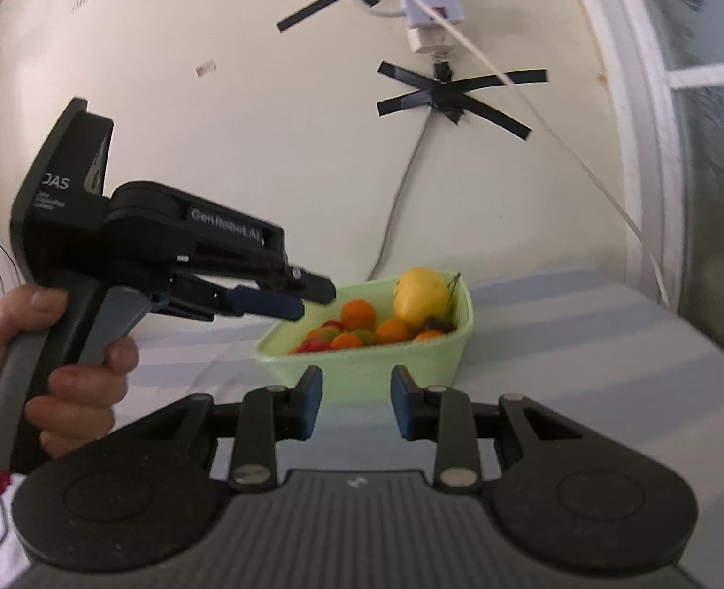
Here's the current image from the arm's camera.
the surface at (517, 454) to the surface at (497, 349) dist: 9.2 inches
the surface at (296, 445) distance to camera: 8.9 inches
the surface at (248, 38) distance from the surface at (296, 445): 19.3 inches
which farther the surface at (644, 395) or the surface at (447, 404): the surface at (644, 395)
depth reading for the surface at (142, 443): 2.3 inches
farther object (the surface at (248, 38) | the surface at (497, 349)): the surface at (248, 38)
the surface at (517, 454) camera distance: 2.5 inches
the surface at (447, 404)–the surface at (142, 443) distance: 3.0 inches
